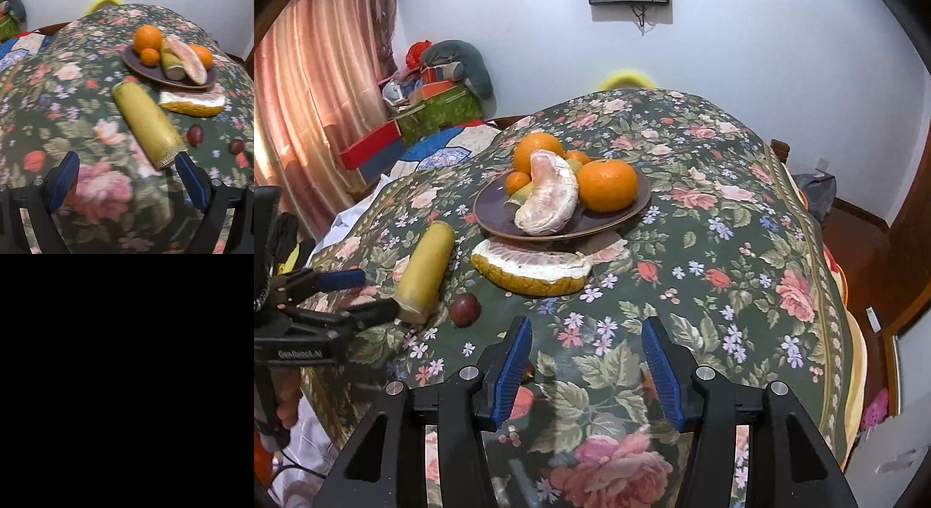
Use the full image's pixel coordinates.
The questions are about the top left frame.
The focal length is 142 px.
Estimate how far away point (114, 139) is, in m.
0.152
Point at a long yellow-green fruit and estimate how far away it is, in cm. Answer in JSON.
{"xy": [145, 123], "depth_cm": 14.3}
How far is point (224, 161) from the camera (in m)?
0.138
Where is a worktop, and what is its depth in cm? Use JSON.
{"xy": [35, 105], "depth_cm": 16.6}
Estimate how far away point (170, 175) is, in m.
0.128
